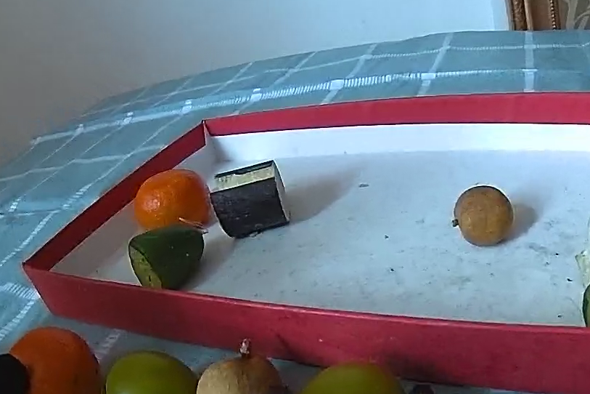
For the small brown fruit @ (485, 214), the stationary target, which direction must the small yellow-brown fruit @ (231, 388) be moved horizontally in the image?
right

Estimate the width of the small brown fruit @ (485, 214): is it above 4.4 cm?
no

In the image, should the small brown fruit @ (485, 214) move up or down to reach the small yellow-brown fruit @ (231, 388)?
down

